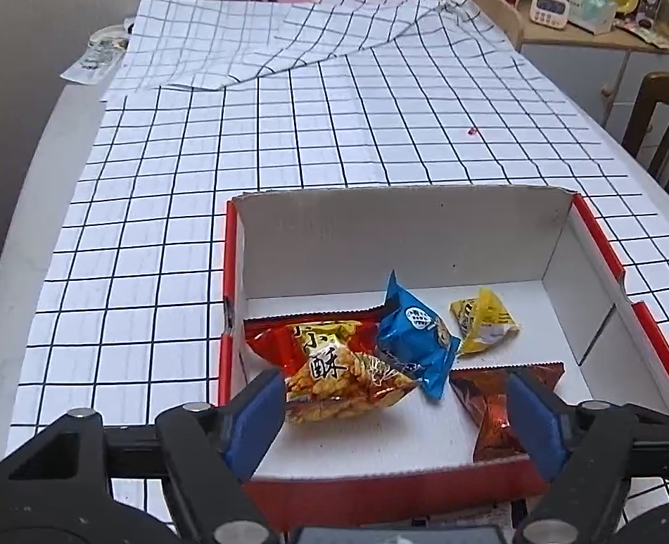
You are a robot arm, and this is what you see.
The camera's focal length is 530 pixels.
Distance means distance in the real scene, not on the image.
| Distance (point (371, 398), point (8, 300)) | 35.6 cm |
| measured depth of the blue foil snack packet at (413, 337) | 36.8 cm |
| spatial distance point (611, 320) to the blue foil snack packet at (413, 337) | 15.1 cm |
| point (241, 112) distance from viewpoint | 67.0 cm |
